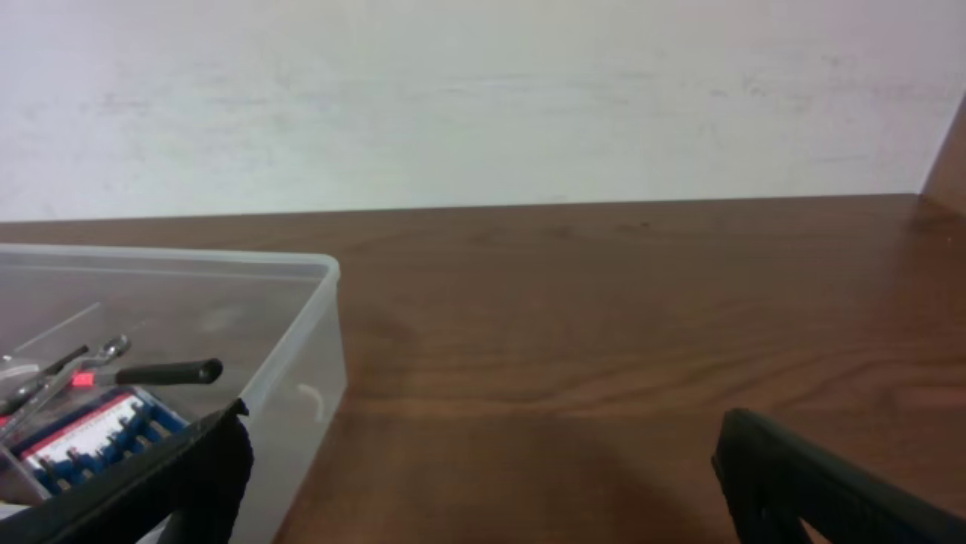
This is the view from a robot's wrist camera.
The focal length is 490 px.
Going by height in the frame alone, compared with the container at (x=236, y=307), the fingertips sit lower.
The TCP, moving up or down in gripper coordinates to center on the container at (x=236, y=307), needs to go 3.5 in down.
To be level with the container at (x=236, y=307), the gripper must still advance 8.6 in.
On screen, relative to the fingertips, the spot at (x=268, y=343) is higher.
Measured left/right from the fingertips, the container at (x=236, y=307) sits 6.5 in left.
